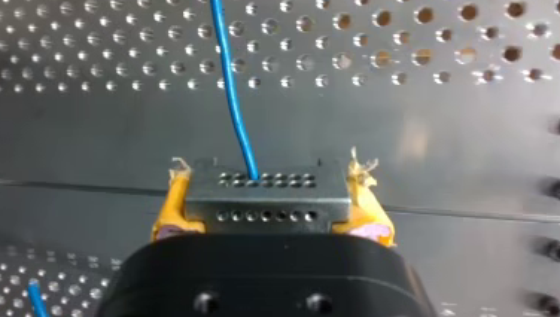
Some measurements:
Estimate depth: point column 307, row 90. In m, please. Approximately 0.247 m.
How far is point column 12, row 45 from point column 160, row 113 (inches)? Just about 4.9 in.
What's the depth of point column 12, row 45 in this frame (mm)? Estimated at 306 mm.
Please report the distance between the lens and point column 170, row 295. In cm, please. It's roughly 7.5 cm from the lens.
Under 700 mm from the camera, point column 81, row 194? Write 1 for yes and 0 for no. 1
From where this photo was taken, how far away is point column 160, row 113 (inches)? The depth is 11.0 in.
